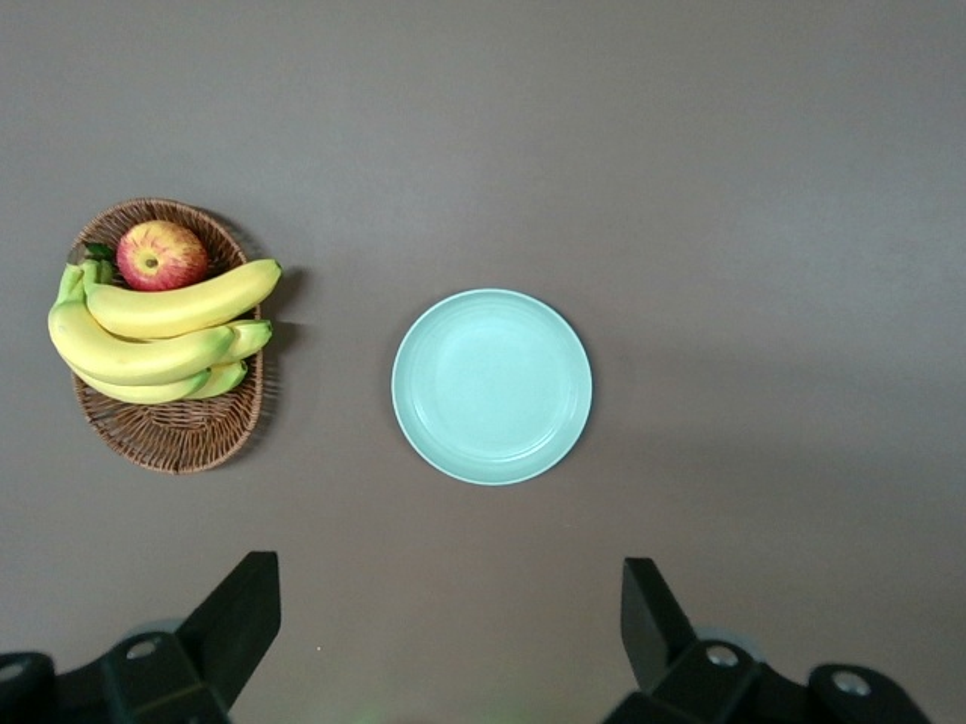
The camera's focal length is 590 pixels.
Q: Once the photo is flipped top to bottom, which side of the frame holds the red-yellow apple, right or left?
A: left
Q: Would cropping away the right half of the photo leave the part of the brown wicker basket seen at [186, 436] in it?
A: yes
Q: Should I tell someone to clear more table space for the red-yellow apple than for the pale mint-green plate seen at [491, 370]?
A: no
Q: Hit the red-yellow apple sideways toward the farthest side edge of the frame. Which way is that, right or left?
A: right
